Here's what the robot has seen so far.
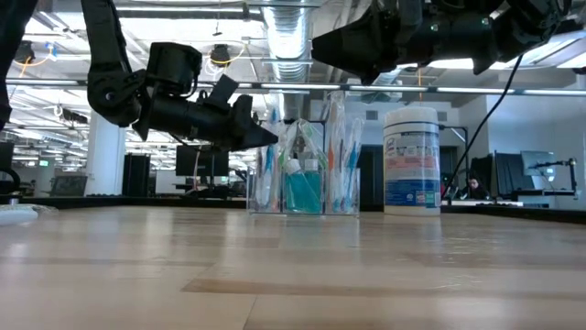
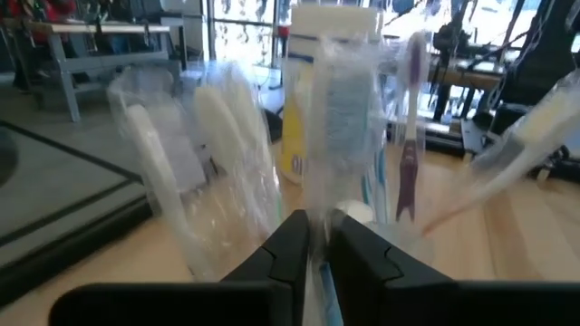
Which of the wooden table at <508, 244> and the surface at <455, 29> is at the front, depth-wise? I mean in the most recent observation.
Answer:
the wooden table at <508, 244>
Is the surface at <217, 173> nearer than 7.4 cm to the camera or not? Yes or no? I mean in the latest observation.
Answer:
no
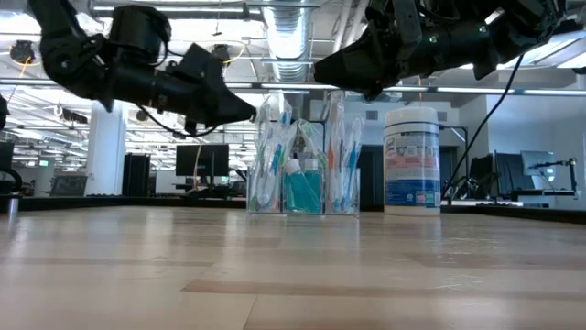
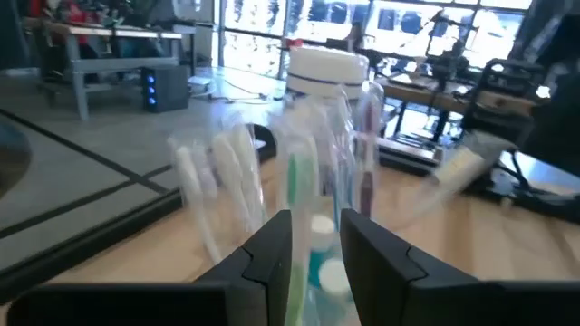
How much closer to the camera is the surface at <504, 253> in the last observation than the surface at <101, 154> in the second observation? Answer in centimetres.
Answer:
193.3 cm
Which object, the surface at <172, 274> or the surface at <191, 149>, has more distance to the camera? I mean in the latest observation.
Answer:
the surface at <172, 274>
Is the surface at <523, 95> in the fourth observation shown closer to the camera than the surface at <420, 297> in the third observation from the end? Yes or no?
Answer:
no
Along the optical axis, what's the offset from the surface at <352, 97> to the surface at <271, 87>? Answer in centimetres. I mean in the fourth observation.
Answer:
448.6 cm
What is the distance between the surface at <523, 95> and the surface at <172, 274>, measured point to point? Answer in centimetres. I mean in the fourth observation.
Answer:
33.7 cm
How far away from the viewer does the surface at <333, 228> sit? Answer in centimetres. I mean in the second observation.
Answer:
9.1 cm
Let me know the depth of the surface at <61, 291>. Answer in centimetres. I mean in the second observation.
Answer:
22.2 cm
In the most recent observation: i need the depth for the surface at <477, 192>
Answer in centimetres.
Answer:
54.0 cm
